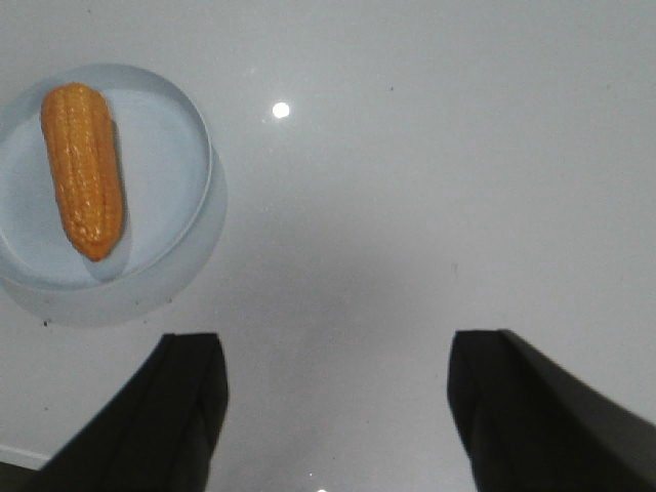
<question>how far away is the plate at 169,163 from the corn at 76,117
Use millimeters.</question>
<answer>About 69 mm, straight-line.</answer>
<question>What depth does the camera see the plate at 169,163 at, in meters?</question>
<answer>Somewhere near 0.386 m.</answer>
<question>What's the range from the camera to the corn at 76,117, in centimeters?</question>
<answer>Close to 35.3 cm.</answer>
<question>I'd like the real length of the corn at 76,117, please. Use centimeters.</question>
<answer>12.7 cm.</answer>
